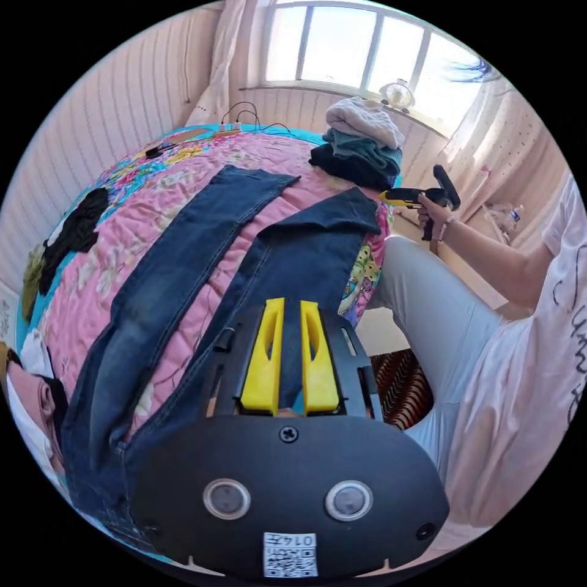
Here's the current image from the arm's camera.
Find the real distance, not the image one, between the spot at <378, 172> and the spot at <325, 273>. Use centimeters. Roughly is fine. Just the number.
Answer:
50
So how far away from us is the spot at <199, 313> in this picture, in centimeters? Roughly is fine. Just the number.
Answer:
31
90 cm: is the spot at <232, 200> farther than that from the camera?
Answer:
Nope
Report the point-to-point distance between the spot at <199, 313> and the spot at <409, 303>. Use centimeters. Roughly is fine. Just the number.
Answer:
49
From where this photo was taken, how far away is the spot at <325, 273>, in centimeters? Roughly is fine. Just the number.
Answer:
35
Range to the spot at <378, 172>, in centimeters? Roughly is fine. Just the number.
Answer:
49
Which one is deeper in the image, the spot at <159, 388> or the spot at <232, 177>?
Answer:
spot at <232, 177>
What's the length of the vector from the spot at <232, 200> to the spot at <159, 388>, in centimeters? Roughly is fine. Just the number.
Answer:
51
